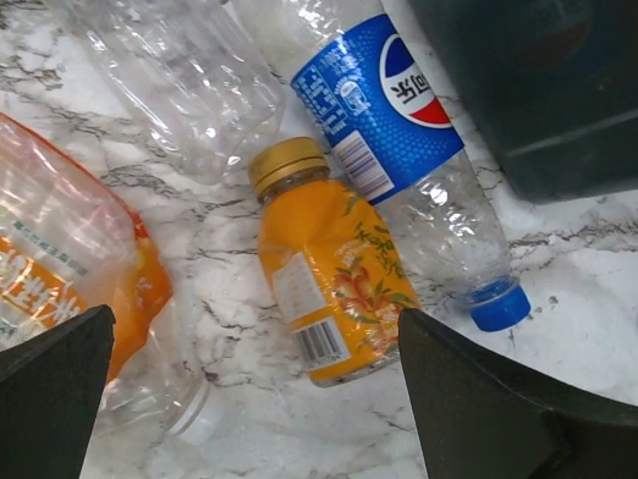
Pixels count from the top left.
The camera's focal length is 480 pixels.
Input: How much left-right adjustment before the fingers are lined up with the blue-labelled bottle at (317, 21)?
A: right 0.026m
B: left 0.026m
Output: A: right 0.026m
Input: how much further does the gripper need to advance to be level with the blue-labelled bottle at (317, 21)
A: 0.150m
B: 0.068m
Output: A: 0.150m
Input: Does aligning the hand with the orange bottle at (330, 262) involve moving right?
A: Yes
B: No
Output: A: Yes
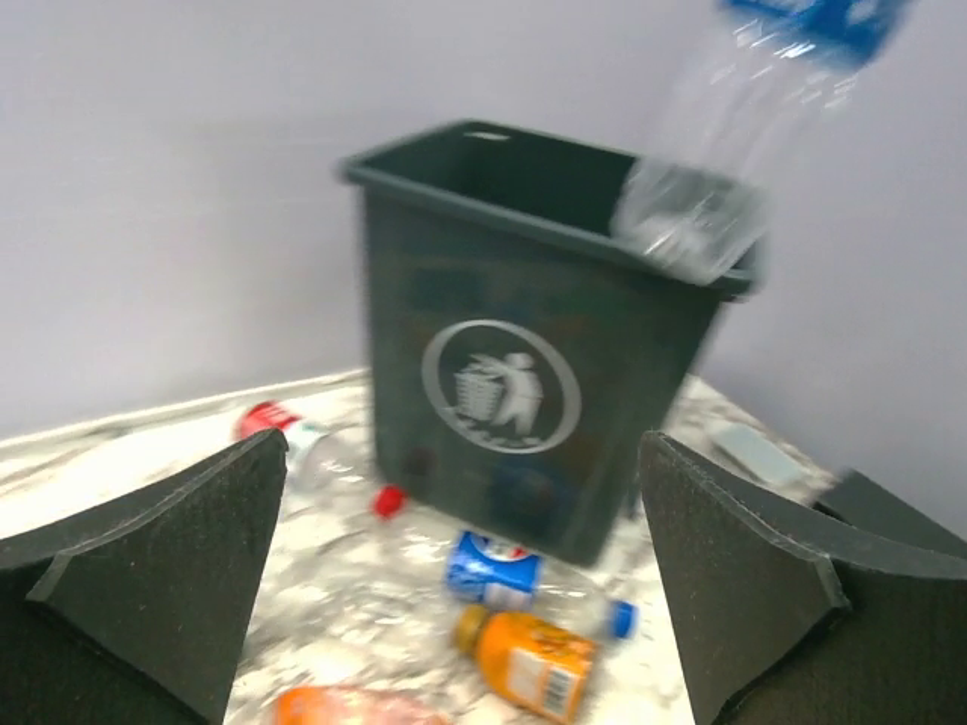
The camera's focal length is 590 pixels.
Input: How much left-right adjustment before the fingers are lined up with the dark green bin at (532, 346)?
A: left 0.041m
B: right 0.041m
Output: B: right 0.041m
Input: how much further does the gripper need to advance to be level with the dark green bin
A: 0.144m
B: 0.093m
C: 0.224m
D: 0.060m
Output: C: 0.224m
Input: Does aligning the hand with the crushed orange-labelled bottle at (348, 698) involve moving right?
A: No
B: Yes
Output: A: No
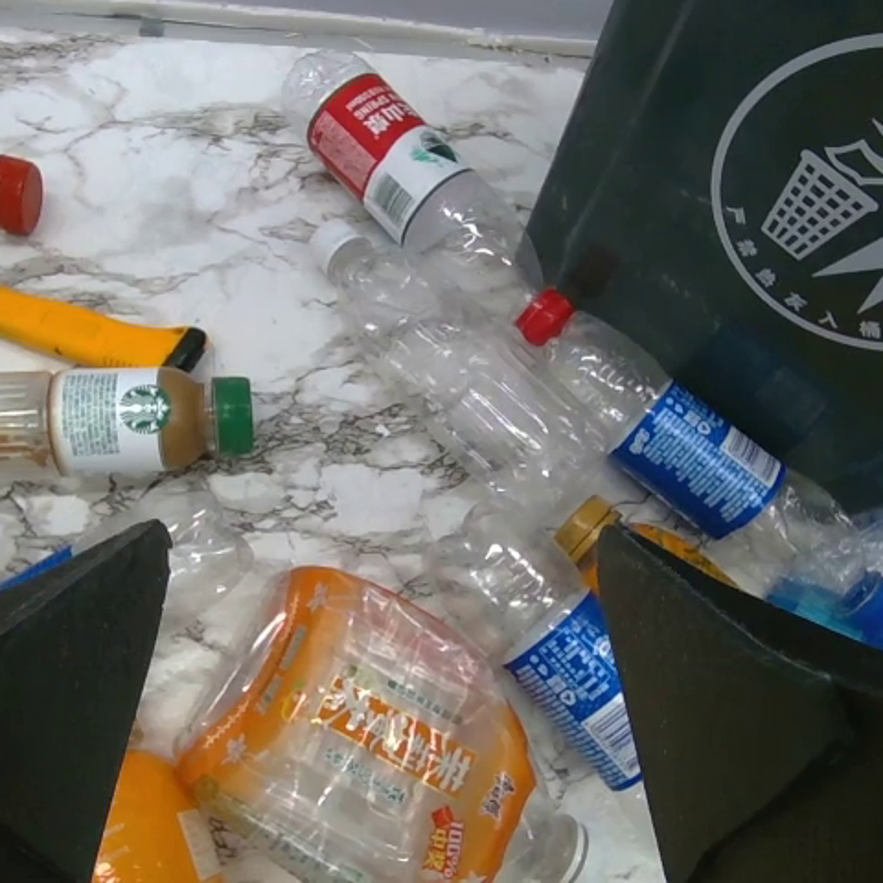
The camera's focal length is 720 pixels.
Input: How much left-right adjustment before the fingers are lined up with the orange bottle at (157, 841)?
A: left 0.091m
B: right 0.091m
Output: A: left 0.091m
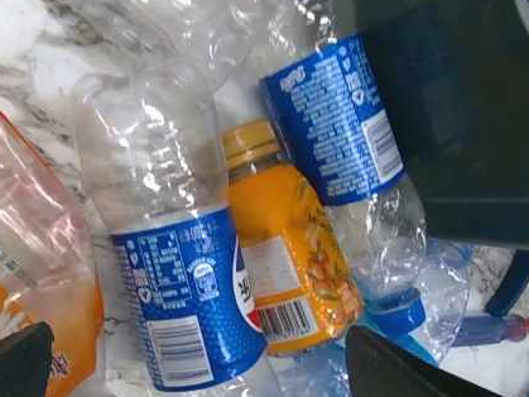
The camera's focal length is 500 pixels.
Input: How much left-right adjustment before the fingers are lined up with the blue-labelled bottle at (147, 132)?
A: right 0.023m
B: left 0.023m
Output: B: left 0.023m
